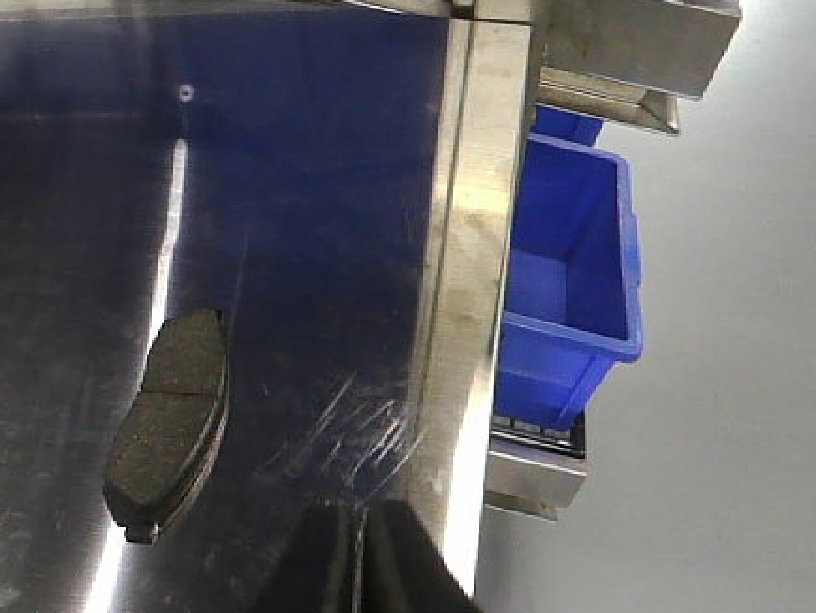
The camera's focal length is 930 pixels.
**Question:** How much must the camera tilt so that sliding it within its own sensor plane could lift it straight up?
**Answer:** Approximately 45°.

